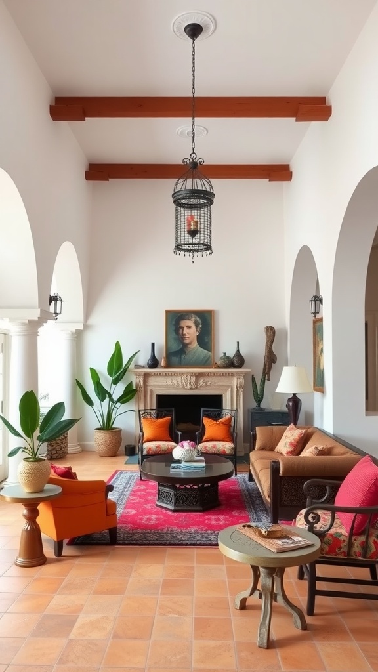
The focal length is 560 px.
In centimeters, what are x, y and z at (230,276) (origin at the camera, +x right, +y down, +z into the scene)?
(70, -102, 958)

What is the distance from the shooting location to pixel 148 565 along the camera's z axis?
4570mm

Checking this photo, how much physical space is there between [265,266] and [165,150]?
2584 mm

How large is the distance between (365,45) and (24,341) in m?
4.64

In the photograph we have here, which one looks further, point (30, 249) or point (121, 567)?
point (30, 249)

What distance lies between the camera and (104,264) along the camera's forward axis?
31.5 ft

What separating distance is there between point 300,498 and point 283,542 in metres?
1.89

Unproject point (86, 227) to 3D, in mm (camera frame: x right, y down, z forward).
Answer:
(-1691, -1800, 9273)

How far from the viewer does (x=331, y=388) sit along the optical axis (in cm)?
628

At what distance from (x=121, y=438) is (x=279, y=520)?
4.36 meters

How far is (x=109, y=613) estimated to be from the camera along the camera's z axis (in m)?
3.70

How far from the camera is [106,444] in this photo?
9062mm

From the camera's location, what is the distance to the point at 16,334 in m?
6.46

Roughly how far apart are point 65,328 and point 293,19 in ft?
19.3

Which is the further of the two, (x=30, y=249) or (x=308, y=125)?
(x=308, y=125)

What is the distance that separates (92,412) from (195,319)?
2.37m

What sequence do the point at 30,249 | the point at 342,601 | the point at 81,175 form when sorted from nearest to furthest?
the point at 342,601 < the point at 30,249 < the point at 81,175

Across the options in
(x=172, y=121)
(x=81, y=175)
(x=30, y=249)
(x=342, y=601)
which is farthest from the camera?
(x=81, y=175)

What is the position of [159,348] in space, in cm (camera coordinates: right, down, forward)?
(-51, 21, 956)

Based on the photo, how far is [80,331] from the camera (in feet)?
31.4

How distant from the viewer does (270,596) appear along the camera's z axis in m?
3.37

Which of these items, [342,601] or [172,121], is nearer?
[342,601]

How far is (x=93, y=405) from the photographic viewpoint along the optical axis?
31.0ft
